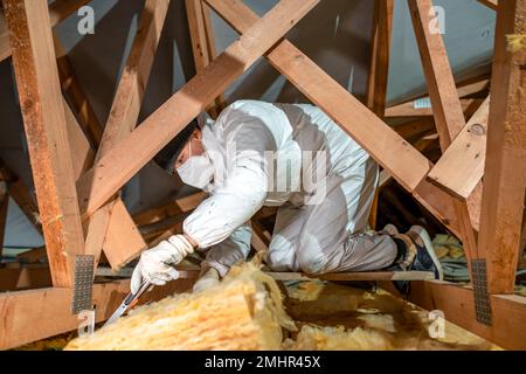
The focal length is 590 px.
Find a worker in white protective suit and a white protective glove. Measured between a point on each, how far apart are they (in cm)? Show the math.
Worker in white protective suit: pixel (286, 182), depth ≈ 223.2 cm
White protective glove: pixel (160, 262), depth ≈ 184.9 cm
Gap across the image ≈ 48.5 cm
Depth gap = 223.2 − 184.9 = 38.3 cm
Distance = √(gap across the image² + depth gap²) = √(48.5² + 38.3²) = 61.8 cm
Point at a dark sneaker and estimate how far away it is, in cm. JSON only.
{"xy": [416, 257], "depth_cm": 234.0}
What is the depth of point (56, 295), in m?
1.666
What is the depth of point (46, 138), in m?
1.596
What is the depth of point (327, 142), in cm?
233.8
